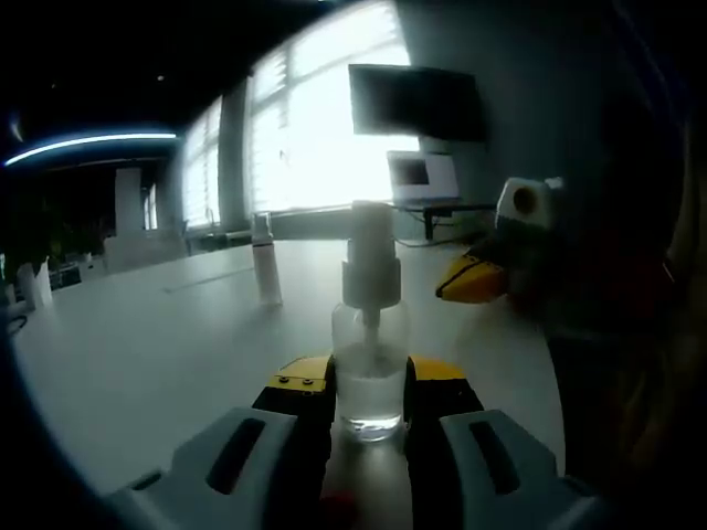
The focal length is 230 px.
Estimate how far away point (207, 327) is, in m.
0.215
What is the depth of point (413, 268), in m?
0.422
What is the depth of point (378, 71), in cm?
75.8
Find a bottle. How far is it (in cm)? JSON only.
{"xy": [369, 325], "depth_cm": 8.1}
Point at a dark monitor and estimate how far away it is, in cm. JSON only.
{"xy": [396, 99], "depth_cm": 78.9}
